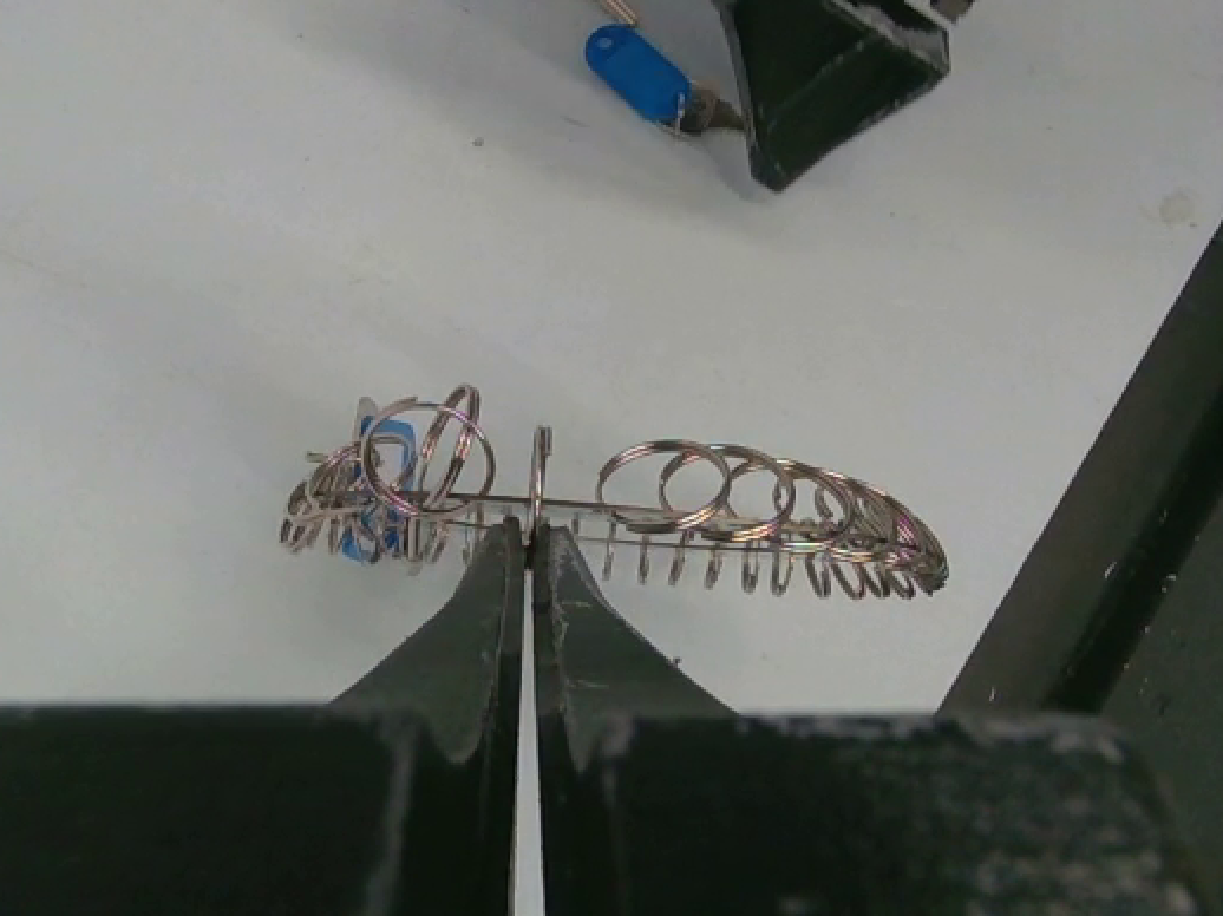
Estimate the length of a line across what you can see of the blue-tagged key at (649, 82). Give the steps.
Physical size ≈ 4.7 cm
Endpoints: (595, 32), (683, 114)
Size in the image = √((683 − 595)² + (114 − 32)²) = 120 px
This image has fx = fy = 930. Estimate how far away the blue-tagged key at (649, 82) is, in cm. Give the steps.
Depth = focal length × physical size / size in the image = 930 × 4.7 / 120 = 36.4 cm
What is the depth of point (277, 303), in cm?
34.6
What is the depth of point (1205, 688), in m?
0.300
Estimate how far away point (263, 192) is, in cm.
35.4
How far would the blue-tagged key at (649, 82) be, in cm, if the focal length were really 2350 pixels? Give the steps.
Depth = focal length × physical size / size in the image = 2350 × 4.7 / 120 = 92.0 cm
